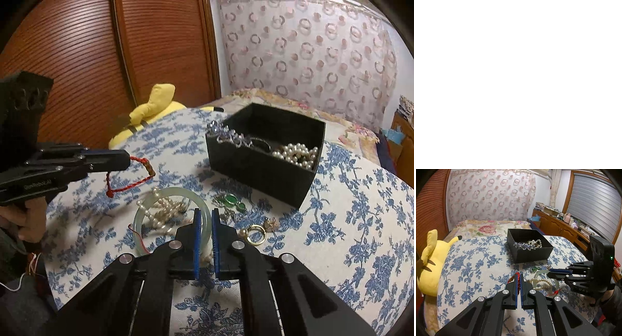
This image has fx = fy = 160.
Question: Does the spot at pixel x=283, y=64 sit beyond the 23 in mark from the camera? True or false?
Answer: true

Question: Can you tell how far the black box at x=261, y=168 is from the camera in inches?
Answer: 6.2 in

Question: Compute the depth of the spot at pixel x=96, y=268 in camera coordinates. Answer in inches.
Answer: 5.0 in

Question: Find the distance between the black box at x=261, y=168 and the spot at pixel x=188, y=155. Answer in inches.
Answer: 5.2 in

